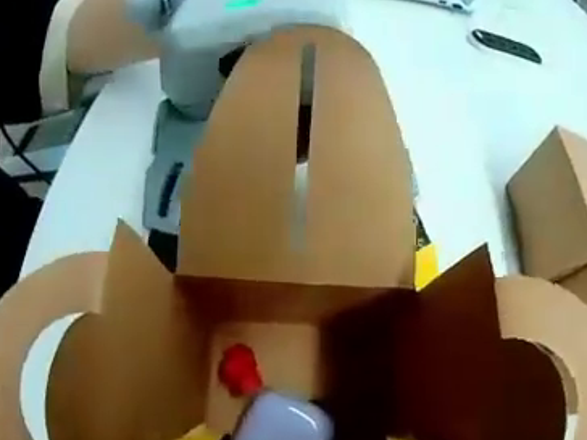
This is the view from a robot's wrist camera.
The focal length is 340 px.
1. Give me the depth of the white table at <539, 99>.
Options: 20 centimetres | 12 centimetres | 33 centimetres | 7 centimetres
33 centimetres
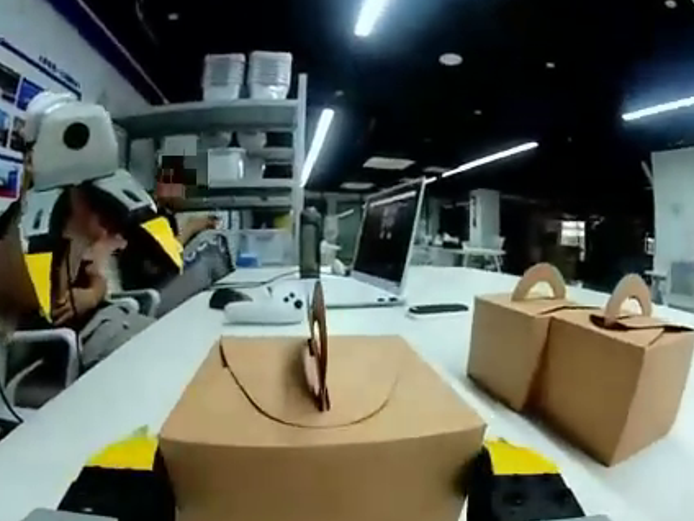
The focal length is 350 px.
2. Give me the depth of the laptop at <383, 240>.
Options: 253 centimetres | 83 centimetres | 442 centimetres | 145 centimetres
83 centimetres
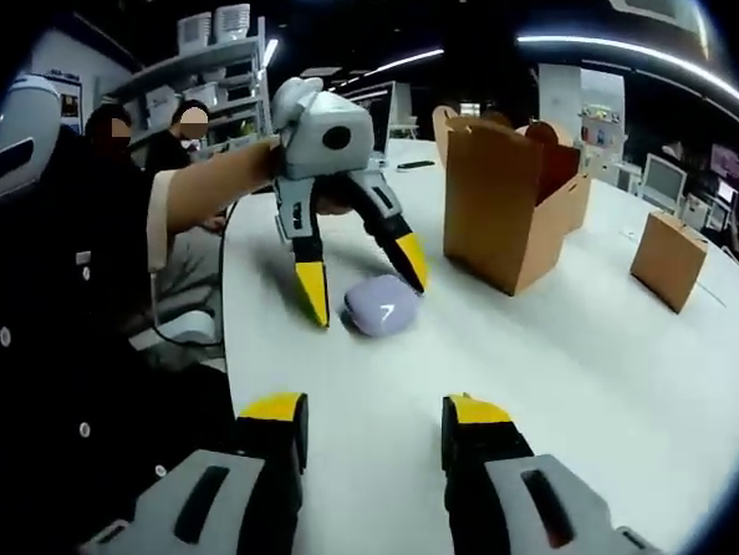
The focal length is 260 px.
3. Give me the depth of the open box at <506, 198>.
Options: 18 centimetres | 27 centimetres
18 centimetres
